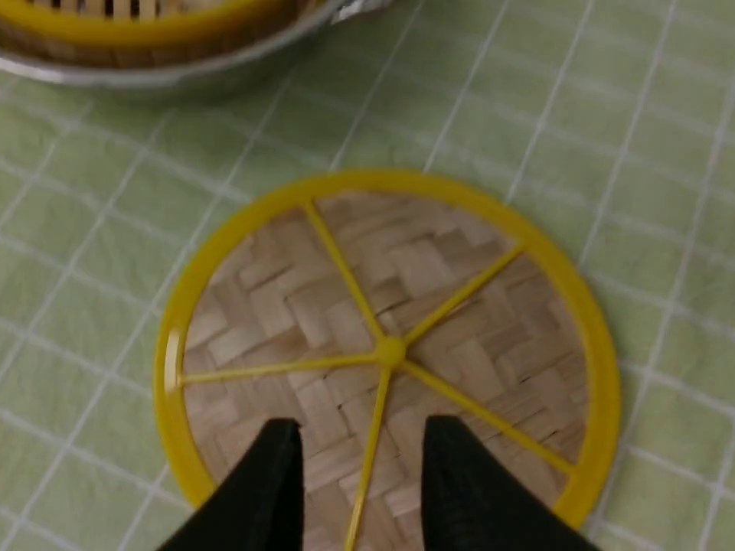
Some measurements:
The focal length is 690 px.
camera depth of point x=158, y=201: 14.0 in
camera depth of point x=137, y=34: 11.8 in
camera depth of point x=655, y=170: 14.3 in
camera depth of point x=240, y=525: 3.2 in
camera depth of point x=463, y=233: 13.4 in
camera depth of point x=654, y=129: 14.7 in
